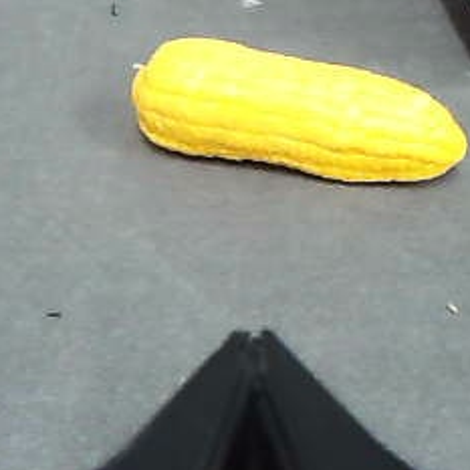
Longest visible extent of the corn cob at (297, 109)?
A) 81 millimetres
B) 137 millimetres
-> B
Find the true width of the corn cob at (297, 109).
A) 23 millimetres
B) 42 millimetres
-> B
